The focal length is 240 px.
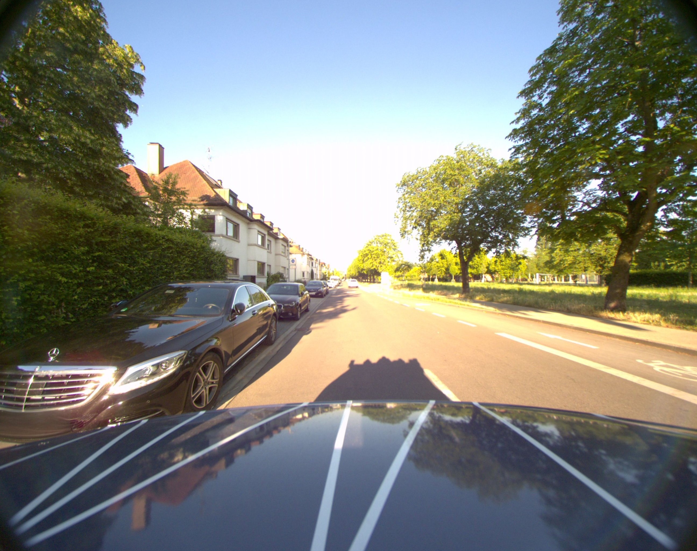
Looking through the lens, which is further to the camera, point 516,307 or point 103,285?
point 516,307

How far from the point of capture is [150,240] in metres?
7.37

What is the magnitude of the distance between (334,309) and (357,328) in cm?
531

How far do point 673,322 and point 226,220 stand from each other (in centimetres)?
2307

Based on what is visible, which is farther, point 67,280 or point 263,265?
point 263,265

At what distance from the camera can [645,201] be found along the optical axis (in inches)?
305

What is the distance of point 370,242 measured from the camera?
188 ft

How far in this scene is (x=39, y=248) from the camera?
4570 mm

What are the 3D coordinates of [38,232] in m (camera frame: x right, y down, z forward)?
(-5.80, -0.86, 4.55)

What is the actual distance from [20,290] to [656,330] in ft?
47.0

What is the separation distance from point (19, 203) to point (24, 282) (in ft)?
4.58

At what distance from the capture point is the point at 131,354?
2.60 m

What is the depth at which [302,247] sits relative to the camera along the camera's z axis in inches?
2299

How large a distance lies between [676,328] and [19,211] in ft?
47.3

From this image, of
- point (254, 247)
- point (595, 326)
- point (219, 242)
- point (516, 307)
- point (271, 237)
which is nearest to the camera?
point (595, 326)

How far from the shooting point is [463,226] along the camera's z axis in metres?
15.1

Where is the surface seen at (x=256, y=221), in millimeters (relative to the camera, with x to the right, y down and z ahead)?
(-8678, -5212, 22678)

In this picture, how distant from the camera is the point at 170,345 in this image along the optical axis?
274 centimetres

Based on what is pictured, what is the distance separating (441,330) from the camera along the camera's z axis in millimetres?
7501

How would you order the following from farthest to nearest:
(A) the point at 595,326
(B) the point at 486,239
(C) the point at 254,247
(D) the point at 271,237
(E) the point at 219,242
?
(D) the point at 271,237 → (C) the point at 254,247 → (E) the point at 219,242 → (B) the point at 486,239 → (A) the point at 595,326

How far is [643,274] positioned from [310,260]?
5889cm

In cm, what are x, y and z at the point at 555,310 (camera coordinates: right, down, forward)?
(834, 129, 992)
